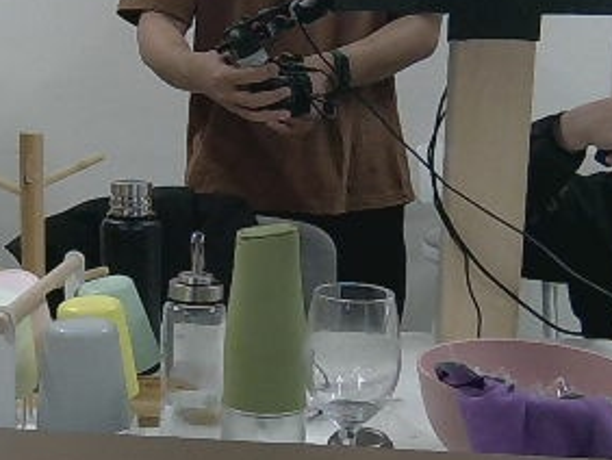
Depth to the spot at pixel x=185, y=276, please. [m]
Around 0.916 metres

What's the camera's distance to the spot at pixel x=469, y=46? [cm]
Around 125.6 centimetres

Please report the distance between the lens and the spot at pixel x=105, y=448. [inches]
Around 26.7 inches

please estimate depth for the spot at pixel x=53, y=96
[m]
Around 2.575 metres

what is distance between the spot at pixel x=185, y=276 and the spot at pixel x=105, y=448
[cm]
Around 26.1 centimetres

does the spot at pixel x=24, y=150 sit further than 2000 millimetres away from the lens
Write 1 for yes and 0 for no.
0

